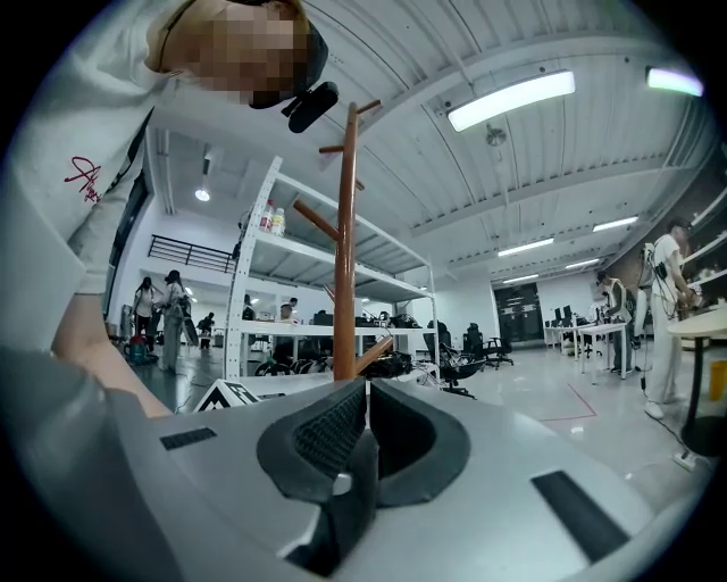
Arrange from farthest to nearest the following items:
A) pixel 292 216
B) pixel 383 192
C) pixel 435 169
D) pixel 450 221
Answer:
pixel 450 221 → pixel 383 192 → pixel 435 169 → pixel 292 216

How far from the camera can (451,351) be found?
96.55 inches

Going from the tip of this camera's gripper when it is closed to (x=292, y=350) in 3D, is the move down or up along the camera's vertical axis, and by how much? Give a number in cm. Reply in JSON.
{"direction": "down", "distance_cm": 94.3}

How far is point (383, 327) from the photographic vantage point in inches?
50.90

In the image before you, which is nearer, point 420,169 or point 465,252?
point 420,169

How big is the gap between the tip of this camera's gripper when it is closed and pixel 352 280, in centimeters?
16.5

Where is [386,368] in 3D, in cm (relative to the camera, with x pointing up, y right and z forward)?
(-62.4, 16.6, 132.0)

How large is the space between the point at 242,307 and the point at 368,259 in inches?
62.54

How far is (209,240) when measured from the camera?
4597 millimetres

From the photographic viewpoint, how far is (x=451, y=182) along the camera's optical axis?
197.8 cm

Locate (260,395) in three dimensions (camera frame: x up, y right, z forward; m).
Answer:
(-0.505, -0.519, 0.689)

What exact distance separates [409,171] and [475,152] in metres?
0.842

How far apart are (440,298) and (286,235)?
5.564 metres

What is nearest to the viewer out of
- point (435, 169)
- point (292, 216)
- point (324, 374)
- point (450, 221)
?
point (292, 216)

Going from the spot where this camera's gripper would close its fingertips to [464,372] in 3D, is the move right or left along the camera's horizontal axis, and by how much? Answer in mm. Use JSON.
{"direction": "right", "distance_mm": 1232}

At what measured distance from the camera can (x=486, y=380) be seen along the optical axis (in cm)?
287.6

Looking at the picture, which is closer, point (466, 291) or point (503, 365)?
point (503, 365)

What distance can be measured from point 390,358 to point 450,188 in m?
2.383

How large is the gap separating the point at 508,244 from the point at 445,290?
2.639m

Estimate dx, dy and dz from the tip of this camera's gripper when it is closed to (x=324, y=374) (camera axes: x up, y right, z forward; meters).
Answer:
(-0.667, -0.361, 1.285)

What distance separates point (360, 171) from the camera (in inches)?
74.50

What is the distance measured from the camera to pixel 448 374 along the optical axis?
6.569 ft

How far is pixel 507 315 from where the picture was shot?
4.818m

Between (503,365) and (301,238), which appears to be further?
(503,365)

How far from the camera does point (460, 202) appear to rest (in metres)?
2.342

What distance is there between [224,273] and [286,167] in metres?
5.457

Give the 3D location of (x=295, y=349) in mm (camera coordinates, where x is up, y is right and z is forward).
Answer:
(-867, -1066, 2414)
